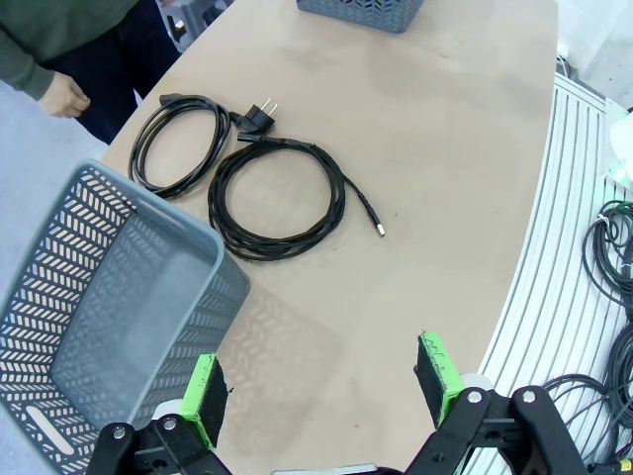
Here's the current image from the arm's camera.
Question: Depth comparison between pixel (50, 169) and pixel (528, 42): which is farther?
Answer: pixel (50, 169)

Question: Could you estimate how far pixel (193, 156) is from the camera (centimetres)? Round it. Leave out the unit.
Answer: 46

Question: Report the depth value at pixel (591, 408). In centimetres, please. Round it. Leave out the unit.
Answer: 44

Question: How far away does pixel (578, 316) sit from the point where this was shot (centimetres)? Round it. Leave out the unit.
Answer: 49

